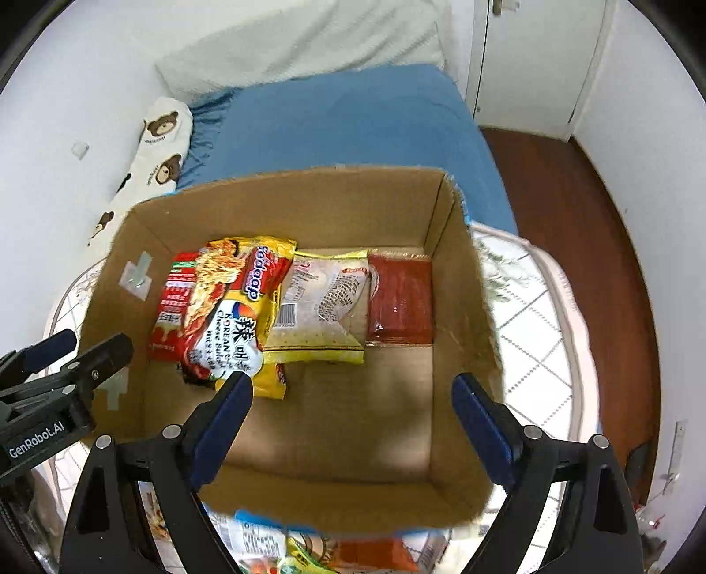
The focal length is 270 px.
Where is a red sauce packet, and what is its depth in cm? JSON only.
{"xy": [170, 305], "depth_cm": 27.0}
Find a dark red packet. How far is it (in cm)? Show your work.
Position in the image: (399, 300)
Endpoints: (400, 345), (401, 258)
Apparent size = √((401 − 400)² + (345 − 258)²) = 87 px
Real size ≈ 8.3 cm
Distance = focal length × real size ÷ apparent size = 270 × 8.3 ÷ 87 = 25.8 cm
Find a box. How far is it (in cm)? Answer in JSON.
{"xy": [309, 194], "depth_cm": 22.5}
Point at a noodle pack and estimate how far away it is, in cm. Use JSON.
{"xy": [234, 309], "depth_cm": 23.3}
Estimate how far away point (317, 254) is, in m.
0.29
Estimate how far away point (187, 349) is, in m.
0.23
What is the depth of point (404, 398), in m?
0.23
